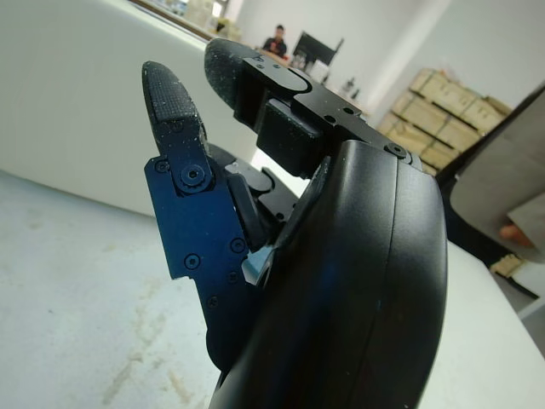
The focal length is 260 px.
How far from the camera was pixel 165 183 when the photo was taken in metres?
0.072

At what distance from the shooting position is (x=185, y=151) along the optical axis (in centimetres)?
7.3
